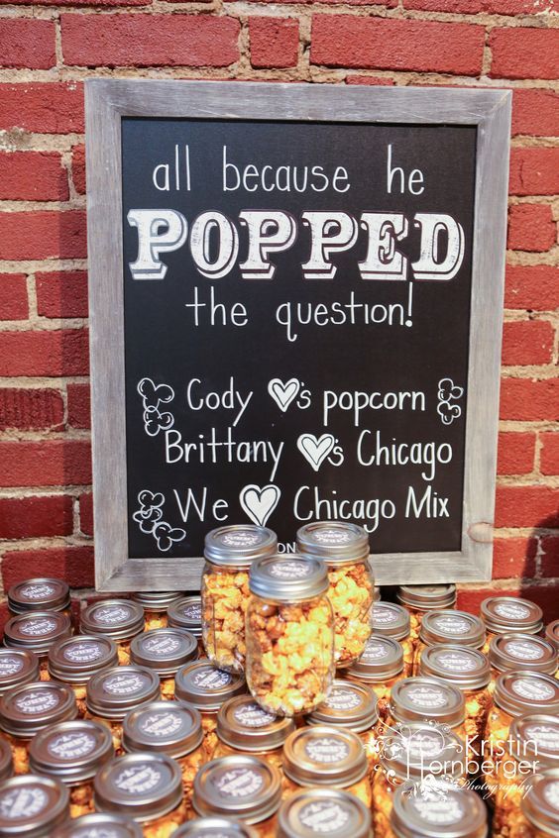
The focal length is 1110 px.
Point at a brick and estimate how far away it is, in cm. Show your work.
Pixel: (149, 40)
Edges: (63, 40), (236, 42)
Span in pixels = sqrt((236 - 63)^2 + (42 - 40)^2) = 173 px
Actual span: about 19.0 cm
Depth = focal length * actual span / span in pixels = 1110 * 19.0 / 173 = 121.9 cm
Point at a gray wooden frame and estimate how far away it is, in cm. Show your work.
Pixel: (113, 324)
Edges: (196, 585), (311, 86)
Span in pixels = sqrt((311 - 196)^2 + (585 - 86)^2) = 512 px
Actual span: about 55.8 cm
Depth = focal length * actual span / span in pixels = 1110 * 55.8 / 512 = 121.0 cm
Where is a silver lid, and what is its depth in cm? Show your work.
Pixel: (139, 785)
Edges: (93, 790), (181, 782)
Span in pixels = sqrt((181 - 93)^2 + (790 - 782)^2) = 88 px
Actual span: about 7.2 cm
Depth = focal length * actual span / span in pixels = 1110 * 7.2 / 88 = 90.8 cm
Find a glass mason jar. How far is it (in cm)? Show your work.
Pixel: (289, 635)
Edges: (289, 556), (291, 714)
Span in pixels = sqrt((291 - 289)^2 + (714 - 556)^2) = 158 px
Actual span: about 14.1 cm
Depth = focal length * actual span / span in pixels = 1110 * 14.1 / 158 = 99.1 cm
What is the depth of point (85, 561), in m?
1.32
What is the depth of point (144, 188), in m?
1.19
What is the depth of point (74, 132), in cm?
123.9
